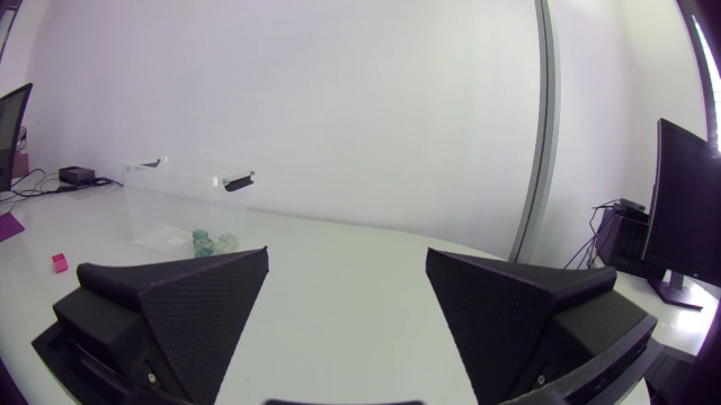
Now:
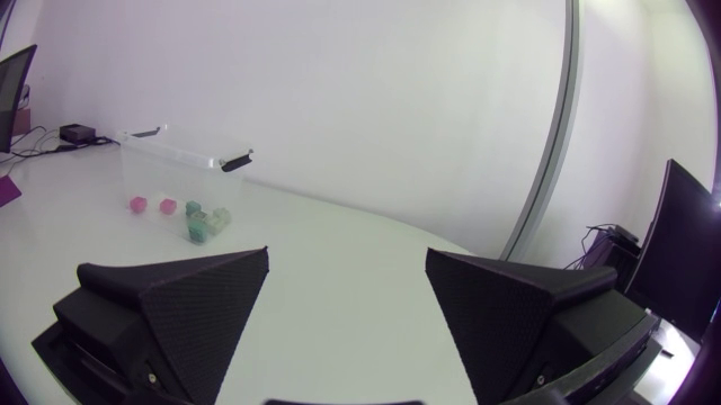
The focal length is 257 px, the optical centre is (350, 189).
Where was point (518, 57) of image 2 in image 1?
[498, 55]
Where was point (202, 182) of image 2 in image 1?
[207, 208]
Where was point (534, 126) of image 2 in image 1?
[524, 119]
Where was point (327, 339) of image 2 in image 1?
[349, 346]
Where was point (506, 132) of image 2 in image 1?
[497, 129]
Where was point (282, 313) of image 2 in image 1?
[299, 325]
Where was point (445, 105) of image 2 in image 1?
[435, 111]
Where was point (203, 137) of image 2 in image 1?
[203, 166]
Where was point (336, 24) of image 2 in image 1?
[320, 47]
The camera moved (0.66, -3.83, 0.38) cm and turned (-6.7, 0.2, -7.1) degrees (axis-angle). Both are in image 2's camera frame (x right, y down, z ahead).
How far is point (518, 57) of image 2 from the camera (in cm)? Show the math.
Same point in image 1: (498, 55)
Lens distortion: too large to triangulate
Estimated depth: about 66.3 cm
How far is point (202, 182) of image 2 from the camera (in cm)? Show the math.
Same point in image 1: (207, 208)
Lens distortion: too large to triangulate
Estimated depth: about 36.5 cm
